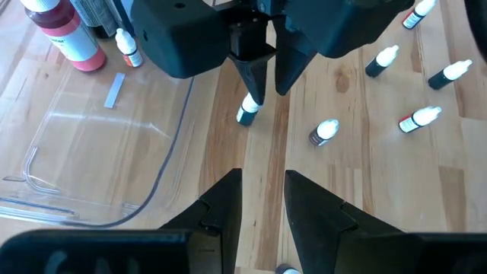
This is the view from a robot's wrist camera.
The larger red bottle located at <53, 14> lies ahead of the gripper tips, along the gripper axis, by 5.6 inches.
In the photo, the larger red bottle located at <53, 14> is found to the left of the gripper.
